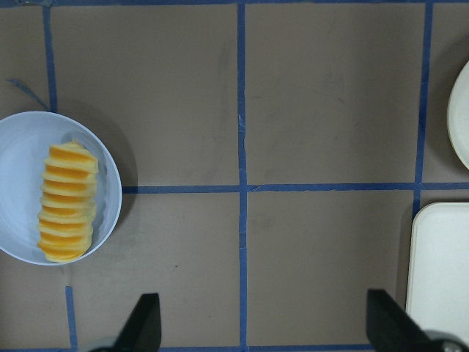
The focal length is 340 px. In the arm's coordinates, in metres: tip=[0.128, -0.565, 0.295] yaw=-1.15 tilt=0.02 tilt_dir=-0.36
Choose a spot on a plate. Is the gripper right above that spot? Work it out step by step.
Plate: pixel (437, 306)
Where the gripper would land: (244, 199)
Error right in the picture ~ 0.271 m
Error up in the picture ~ -0.162 m
Picture right, in the arm's axes = (cos(yaw), sin(yaw)) = (cos(-1.15), sin(-1.15)) = (0.408, -0.913)
Picture up, in the arm's axes = (-sin(yaw), cos(yaw)) = (0.913, 0.408)
Move = error right * picture right + error up * picture up = 0.271 * (0.408, -0.913) + (-0.162) * (0.913, 0.408) = (-0.037, -0.314) m
Target = tip + move = (0.128, -0.565) + (-0.037, -0.314) = (0.091, -0.879) m
Distance to move = sqrt((-0.037)**2 + (-0.314)**2) = 0.316 m
Lined up (within 0.02 m)? 0.316 >= 0.02, so no
